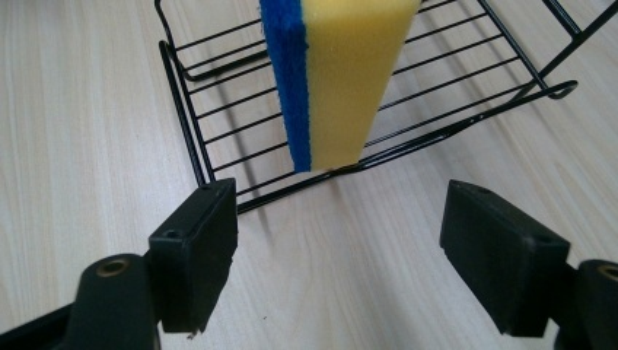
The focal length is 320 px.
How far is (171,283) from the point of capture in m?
0.068

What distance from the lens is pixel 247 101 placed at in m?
0.225

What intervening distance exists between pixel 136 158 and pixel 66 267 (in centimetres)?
8.0

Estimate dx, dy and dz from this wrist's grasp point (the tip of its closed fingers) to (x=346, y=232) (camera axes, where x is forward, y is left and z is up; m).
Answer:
(0.080, -0.014, -0.029)

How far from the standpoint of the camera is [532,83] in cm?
18.3

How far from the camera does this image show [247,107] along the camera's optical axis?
22.3 centimetres

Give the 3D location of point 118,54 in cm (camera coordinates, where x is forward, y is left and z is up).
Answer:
(24.8, 14.9, 9.4)

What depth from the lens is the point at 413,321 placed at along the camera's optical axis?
0.175 m

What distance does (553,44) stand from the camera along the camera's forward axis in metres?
0.224

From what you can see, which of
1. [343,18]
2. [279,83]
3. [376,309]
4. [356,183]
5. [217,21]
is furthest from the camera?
[217,21]

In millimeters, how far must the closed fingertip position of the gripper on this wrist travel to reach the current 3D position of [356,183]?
92

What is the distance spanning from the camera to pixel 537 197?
0.192m

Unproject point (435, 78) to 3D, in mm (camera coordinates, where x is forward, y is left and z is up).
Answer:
(222, -89, 68)

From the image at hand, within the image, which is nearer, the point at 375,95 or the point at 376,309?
the point at 375,95

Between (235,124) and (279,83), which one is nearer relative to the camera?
(279,83)

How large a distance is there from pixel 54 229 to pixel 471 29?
1.054 ft

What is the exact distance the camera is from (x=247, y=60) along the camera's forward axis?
236 mm

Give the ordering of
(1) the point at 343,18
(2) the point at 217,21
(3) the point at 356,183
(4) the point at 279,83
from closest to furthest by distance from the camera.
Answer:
1. (1) the point at 343,18
2. (4) the point at 279,83
3. (3) the point at 356,183
4. (2) the point at 217,21

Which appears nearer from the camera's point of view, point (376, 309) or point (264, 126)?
point (376, 309)

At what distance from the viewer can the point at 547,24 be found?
230mm

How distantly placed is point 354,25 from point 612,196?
0.215 metres

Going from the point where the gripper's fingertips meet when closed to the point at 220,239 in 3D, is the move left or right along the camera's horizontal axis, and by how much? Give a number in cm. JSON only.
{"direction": "left", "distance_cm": 3.2}

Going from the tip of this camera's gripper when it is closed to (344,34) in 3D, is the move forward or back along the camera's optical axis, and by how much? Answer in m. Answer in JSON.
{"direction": "back", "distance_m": 0.040}

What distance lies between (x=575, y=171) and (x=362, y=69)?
0.617 ft

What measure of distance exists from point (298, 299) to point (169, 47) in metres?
0.174

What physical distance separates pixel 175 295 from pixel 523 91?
8.47 inches

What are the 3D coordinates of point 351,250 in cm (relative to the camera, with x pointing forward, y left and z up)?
(18.9, -2.6, -4.5)
